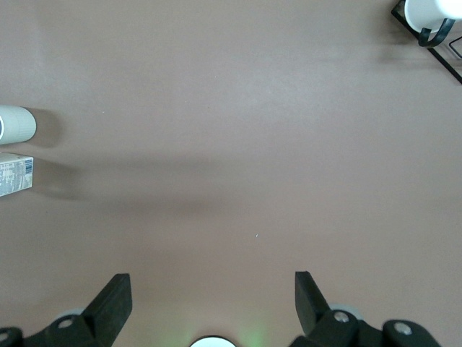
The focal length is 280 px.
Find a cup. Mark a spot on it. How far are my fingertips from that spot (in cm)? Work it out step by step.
Where the fingertips would meet: at (214, 276), depth ~ 16.4 cm
Cup: at (18, 126), depth ~ 55.8 cm
Forward = object depth - fingertip depth = 55.8 - 16.4 = 39.4 cm
Right of the fingertips ~ -42.2 cm
Down from the fingertips ~ -15.8 cm
Distance = sqrt(forward**2 + right**2 + down**2) = sqrt(39.4**2 + (-42.2)**2 + (-15.8)**2) = 59.9 cm
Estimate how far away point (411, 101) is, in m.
0.59
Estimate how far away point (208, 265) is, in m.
0.68
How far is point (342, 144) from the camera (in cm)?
61.4
